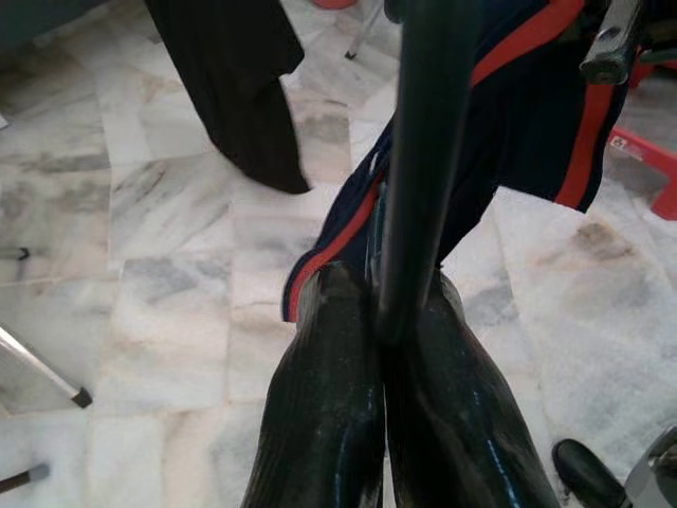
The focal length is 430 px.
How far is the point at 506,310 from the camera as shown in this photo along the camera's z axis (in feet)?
2.79

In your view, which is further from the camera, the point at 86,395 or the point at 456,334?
the point at 86,395

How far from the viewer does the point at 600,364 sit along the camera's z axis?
785 mm

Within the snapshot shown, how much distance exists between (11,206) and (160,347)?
59.7cm

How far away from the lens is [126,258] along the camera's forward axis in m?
0.96

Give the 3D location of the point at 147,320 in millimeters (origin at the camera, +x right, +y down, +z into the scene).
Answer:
(-411, 138, 882)

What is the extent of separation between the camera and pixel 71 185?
108.3 cm

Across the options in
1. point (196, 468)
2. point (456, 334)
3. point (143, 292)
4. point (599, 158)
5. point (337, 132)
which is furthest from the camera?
point (337, 132)

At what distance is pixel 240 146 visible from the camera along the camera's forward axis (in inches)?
35.53

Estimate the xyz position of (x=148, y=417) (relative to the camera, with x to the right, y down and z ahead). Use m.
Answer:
(-0.365, 0.304, 0.786)

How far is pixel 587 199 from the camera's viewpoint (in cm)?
21.9

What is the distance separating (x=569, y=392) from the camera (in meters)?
0.76

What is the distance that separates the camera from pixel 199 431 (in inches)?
30.27

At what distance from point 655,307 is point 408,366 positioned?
98.1 cm

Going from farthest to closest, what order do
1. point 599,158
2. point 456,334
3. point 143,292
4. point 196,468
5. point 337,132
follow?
1. point 337,132
2. point 143,292
3. point 196,468
4. point 599,158
5. point 456,334

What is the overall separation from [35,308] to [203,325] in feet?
1.26

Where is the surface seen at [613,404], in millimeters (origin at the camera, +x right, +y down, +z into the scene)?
(471, 266, 748)

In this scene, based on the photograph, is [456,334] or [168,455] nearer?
[456,334]

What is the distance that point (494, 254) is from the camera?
913mm

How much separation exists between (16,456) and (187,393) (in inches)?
12.51

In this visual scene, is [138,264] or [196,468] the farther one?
[138,264]

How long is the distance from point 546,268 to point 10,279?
46.40 inches

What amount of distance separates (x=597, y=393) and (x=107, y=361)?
92.9cm
